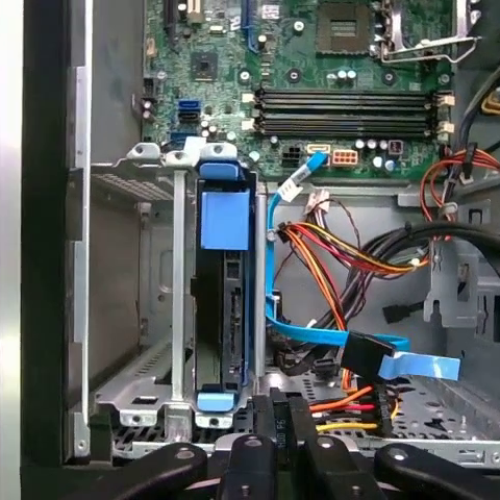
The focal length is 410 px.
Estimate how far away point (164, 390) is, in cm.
21.9
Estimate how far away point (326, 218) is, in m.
0.339
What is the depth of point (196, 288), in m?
0.193
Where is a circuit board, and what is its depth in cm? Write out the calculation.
Position in the image: (221, 52)
Edges: (145, 87), (444, 91)
Span in the image = sqrt((444 - 145)^2 + (91 - 87)^2) = 299 px
Actual span: about 23.2 cm
Distance from the camera = focal length * actual span / span in the image = 410 * 23.2 / 299 = 31.8 cm
